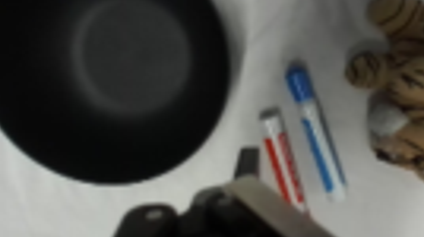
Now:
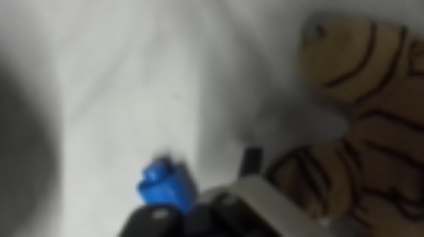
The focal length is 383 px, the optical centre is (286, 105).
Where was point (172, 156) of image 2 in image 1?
[299, 62]
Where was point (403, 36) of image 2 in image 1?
[418, 3]
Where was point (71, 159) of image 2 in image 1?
[248, 63]
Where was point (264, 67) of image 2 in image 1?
[350, 17]
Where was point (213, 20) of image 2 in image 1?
out of view
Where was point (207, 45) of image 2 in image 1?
[323, 5]
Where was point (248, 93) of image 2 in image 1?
[341, 30]
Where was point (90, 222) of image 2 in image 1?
[252, 99]
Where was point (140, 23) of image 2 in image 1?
out of view
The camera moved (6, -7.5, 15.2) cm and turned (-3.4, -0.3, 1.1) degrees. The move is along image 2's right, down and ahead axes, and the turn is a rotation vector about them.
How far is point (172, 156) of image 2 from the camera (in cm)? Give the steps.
Match in image 1: (299, 62)
Lens distortion: small
With the camera's turn undone = (299, 62) rotated by (3.4, 0.3, -1.1) degrees = (300, 39)
Shift in x = 300 - 172 = 128 px
Pixels from centre = 300 - 286 = 14 px
Depth = (focal length * move right - pixels from centre * move ahead) / shift = (383 * 6 - 14 * 15.2) / 128 = (2298 - 212.8) / 128 = 2085.2 / 128 = 16.3 cm
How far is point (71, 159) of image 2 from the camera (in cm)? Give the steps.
Match in image 1: (248, 63)
Lens distortion: small
With the camera's turn undone = (248, 63) rotated by (3.4, 0.3, -1.1) degrees = (249, 41)
Shift in x = 249 - 71 = 178 px
Pixels from centre = 249 - 286 = -37 px
Depth = (focal length * move right - pixels from centre * move ahead) / shift = (383 * 6 - (-37) * 15.2) / 178 = (2298 - (-562.4)) / 178 = 2860.4 / 178 = 16.1 cm
